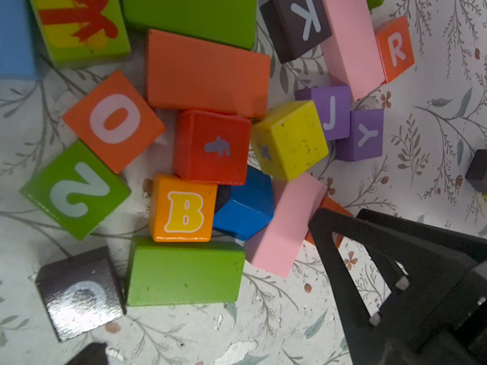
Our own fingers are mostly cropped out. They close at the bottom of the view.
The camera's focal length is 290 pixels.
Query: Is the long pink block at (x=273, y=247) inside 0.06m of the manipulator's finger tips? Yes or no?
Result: No
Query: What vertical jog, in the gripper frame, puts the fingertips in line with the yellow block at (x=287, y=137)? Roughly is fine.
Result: 5cm up
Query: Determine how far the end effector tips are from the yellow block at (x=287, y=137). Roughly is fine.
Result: Around 9cm
